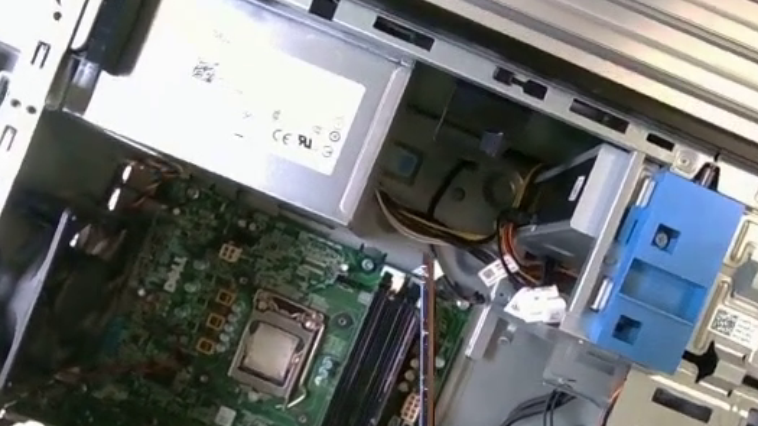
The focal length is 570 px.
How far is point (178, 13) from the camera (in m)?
0.25
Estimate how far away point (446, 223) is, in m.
0.41
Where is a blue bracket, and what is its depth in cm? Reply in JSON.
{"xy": [674, 238], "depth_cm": 25.0}
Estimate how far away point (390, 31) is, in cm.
25.0
